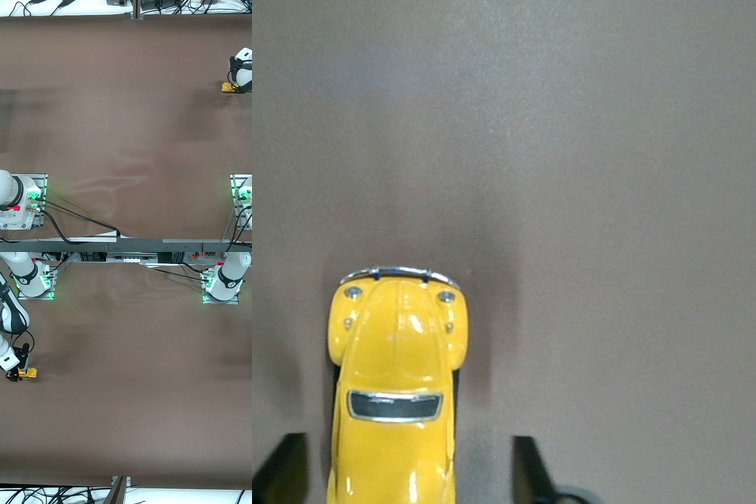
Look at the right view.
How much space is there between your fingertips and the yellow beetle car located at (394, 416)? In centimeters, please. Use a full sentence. Measured from the fingertips, the yellow beetle car located at (394, 416) is 3.3 centimeters away.
